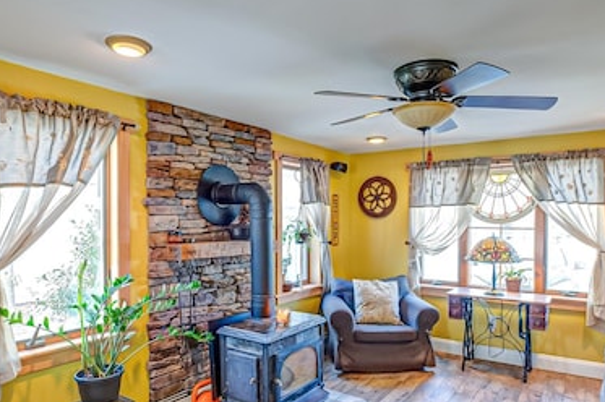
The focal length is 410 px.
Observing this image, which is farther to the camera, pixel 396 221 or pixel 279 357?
pixel 396 221

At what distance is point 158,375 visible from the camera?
3.08m

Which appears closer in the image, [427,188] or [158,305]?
[158,305]

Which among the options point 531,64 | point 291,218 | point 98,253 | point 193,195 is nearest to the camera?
point 531,64

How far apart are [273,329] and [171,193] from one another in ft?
4.34

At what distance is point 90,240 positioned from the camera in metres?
2.87

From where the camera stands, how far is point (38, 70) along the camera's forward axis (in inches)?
101

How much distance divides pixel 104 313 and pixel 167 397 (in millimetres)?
976

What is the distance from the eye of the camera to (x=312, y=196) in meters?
4.66

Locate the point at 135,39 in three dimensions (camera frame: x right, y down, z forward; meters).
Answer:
(-0.82, -0.79, 2.12)

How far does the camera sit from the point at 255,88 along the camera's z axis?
288 centimetres

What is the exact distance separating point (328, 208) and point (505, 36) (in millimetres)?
3095

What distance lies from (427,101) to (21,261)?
8.39 ft

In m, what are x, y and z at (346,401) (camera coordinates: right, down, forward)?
(0.38, 1.73, 3.41)

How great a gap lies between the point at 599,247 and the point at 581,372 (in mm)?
1268

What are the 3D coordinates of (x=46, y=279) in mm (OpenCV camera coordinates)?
(-1621, 509, 2617)

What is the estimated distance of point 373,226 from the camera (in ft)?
17.6

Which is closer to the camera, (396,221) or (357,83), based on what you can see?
(357,83)

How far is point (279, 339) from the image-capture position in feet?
9.46

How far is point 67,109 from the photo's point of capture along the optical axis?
2.63 meters

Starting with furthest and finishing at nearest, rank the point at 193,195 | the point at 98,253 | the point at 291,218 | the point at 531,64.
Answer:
the point at 291,218 → the point at 193,195 → the point at 98,253 → the point at 531,64

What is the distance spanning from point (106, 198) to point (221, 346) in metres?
1.37

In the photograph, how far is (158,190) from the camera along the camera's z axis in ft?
10.4
